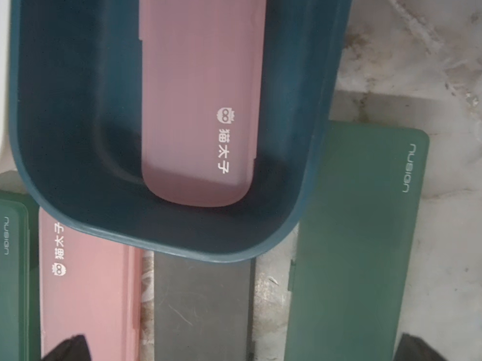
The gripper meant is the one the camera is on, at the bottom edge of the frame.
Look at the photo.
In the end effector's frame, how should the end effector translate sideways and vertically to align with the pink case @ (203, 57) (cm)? 2.5 centimetres to the left / 5.7 centimetres up
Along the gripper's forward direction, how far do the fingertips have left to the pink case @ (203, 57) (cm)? 13.9 centimetres
